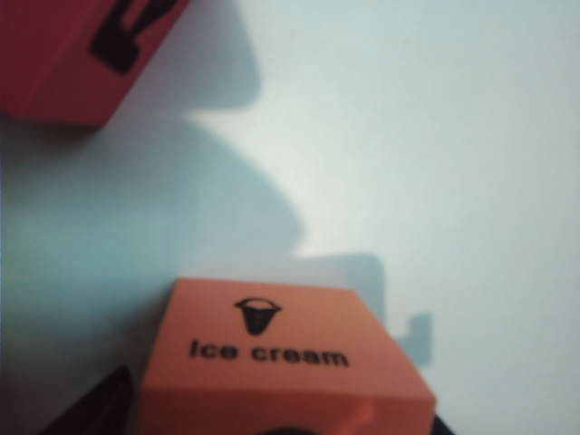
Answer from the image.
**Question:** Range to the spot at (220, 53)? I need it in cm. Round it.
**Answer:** 10 centimetres

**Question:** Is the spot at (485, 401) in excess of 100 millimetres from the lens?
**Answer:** Yes

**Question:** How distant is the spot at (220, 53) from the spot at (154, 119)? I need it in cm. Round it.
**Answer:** 2 centimetres

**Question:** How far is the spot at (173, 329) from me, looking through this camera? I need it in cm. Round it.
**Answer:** 8 centimetres

